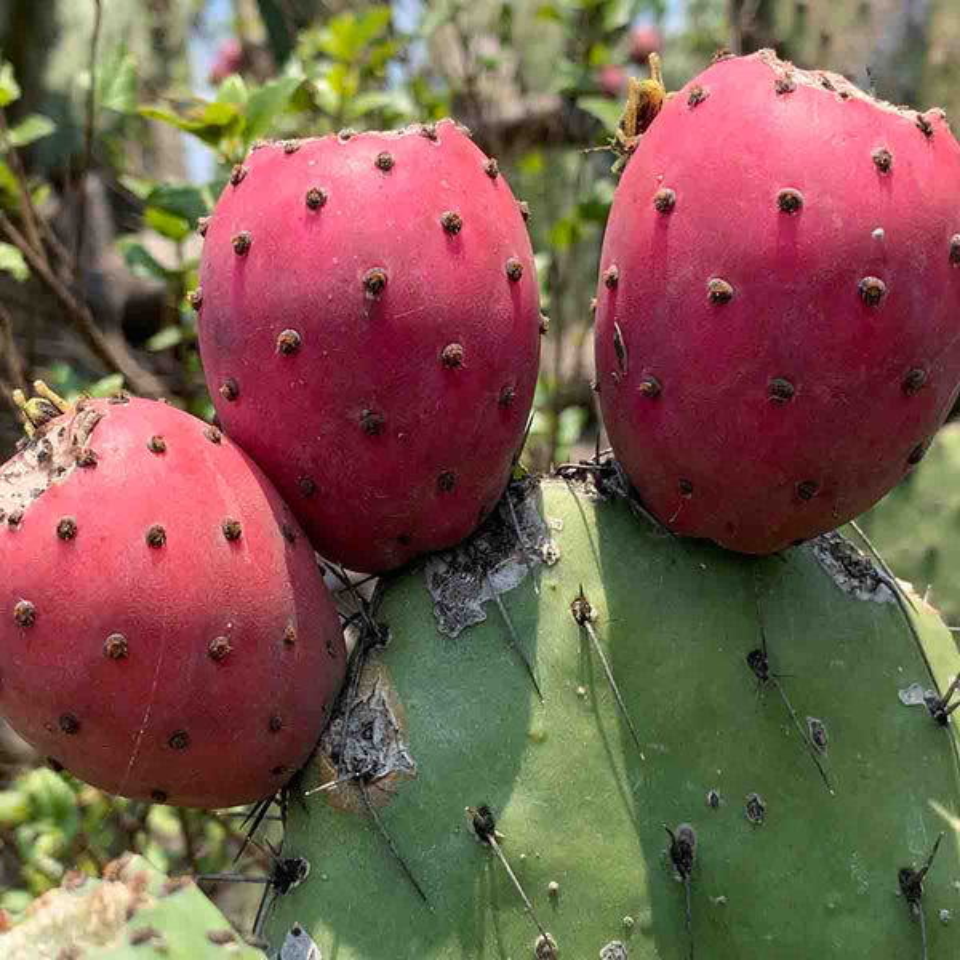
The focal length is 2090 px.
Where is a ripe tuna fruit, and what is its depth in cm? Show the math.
Position in the image: (373, 333)
Endpoints: (348, 132), (399, 564)
Apparent size = √((399 - 348)² + (564 - 132)²) = 435 px
True size ≈ 8.2 cm
Distance = focal length × true size / apparent size = 2090 × 8.2 / 435 = 39.4 cm
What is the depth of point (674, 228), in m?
0.391
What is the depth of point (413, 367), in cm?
39.0
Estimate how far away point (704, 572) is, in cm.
42.2
